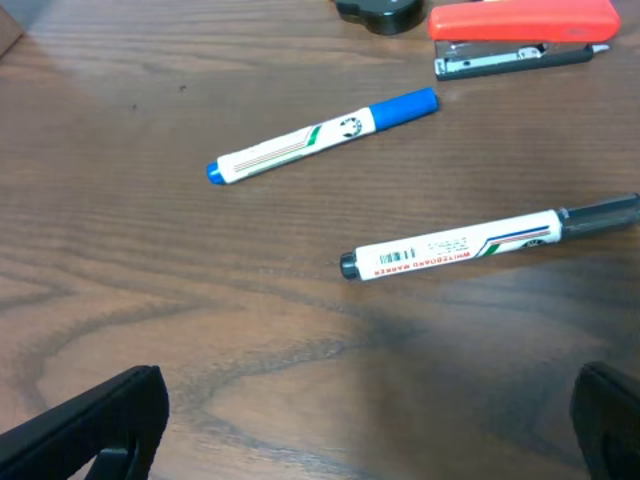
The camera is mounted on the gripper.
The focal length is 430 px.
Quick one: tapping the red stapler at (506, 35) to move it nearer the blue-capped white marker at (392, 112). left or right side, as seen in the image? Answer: Right
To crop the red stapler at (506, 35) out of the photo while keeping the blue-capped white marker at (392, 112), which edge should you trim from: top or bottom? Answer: Top
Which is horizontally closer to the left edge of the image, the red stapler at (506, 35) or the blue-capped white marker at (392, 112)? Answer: The blue-capped white marker
